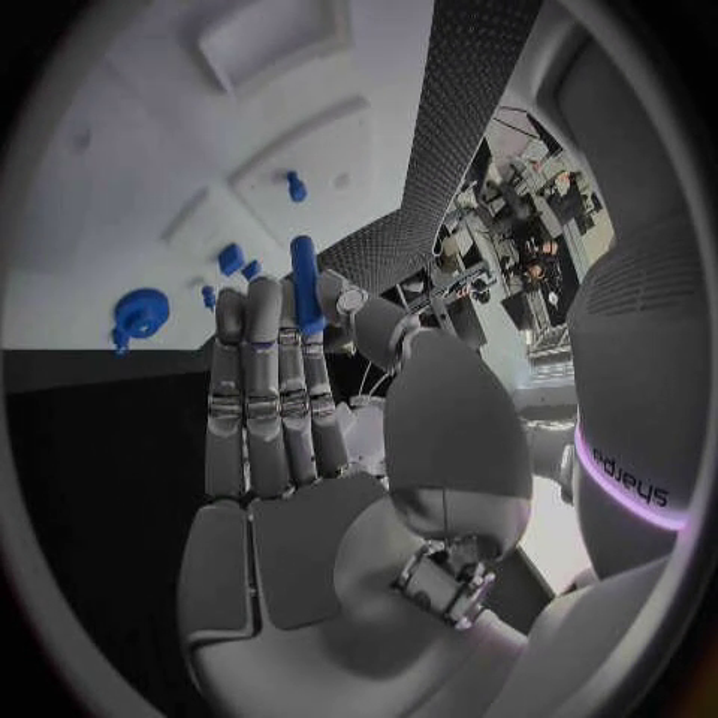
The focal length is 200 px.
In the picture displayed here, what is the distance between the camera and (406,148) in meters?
0.156

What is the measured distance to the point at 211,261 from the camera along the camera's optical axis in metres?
0.158

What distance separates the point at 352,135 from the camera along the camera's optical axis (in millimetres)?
120

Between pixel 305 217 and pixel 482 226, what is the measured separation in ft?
9.130

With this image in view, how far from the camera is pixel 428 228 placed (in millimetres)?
366

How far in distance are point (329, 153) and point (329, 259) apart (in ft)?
0.583

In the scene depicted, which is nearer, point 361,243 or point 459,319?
point 361,243

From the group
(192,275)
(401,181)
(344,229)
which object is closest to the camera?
(192,275)

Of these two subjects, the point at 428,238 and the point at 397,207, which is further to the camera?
the point at 428,238

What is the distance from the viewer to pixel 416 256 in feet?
1.615

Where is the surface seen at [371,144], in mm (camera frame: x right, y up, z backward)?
(14, 147, -136)

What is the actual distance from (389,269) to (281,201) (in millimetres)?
381

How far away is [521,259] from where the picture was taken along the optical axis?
1941mm

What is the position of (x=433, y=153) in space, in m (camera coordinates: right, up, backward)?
(0.090, 0.189, -0.177)

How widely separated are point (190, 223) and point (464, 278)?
1403 millimetres

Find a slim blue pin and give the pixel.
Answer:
(304, 283)

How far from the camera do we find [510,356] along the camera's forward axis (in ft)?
9.734

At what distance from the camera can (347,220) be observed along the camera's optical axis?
0.742 feet
